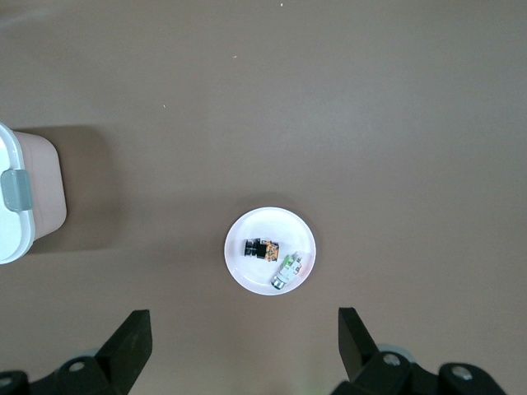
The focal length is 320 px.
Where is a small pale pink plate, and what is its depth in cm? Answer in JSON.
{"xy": [246, 280], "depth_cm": 65.5}
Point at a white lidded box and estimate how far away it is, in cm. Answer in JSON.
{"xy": [17, 214], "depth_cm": 49.7}
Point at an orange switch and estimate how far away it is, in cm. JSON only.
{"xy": [256, 248], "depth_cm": 62.8}
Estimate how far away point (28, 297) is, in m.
0.687
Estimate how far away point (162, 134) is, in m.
0.627
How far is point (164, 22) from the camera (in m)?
0.596
